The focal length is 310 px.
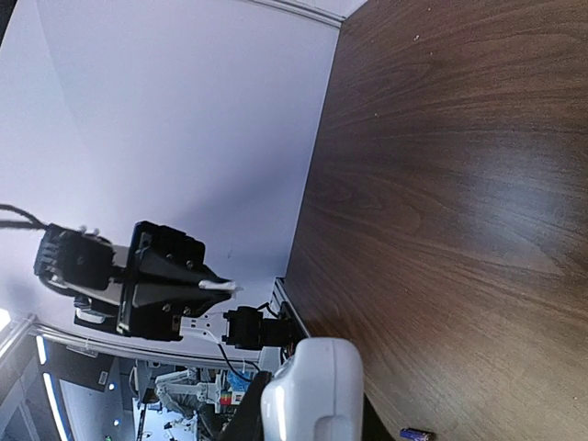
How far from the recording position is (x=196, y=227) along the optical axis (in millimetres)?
751

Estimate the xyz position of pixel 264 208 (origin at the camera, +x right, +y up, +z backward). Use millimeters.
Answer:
(-86, 26, -783)

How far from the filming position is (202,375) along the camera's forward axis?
1346 mm

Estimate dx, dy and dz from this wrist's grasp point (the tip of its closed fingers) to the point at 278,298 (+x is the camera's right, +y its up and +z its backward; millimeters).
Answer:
(-53, -153, -703)

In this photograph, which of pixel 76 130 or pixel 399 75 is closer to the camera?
pixel 399 75

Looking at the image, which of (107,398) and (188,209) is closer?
(188,209)

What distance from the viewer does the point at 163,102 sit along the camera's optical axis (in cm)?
66.6

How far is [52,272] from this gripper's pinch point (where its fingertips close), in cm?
17.4

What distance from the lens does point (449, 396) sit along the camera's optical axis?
9.31 inches

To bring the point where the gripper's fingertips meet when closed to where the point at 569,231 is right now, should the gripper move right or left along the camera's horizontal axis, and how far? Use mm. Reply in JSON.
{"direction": "right", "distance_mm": 192}

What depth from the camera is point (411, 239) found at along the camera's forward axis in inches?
13.66

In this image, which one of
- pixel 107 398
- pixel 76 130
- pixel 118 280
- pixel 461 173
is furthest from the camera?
pixel 107 398

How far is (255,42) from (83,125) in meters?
0.48

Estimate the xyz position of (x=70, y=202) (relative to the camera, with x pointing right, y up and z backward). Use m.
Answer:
(-0.583, 0.041, -0.650)

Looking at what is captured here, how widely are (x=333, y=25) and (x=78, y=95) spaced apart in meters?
0.69

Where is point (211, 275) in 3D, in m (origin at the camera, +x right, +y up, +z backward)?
(-0.064, -0.041, -0.221)

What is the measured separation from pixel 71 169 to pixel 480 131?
2.751ft

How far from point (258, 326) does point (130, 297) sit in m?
0.41

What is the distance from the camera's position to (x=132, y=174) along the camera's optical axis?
0.68 metres

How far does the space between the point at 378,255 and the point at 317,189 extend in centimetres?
29.1

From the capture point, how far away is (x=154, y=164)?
0.69m

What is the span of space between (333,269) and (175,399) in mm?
3352

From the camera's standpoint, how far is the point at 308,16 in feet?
2.29

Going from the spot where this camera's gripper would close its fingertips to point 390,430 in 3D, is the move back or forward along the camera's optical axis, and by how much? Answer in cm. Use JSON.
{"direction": "back", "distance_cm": 3.5}

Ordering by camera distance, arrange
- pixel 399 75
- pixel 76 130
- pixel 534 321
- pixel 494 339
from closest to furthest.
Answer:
pixel 534 321, pixel 494 339, pixel 399 75, pixel 76 130

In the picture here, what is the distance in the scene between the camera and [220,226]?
2.511 feet
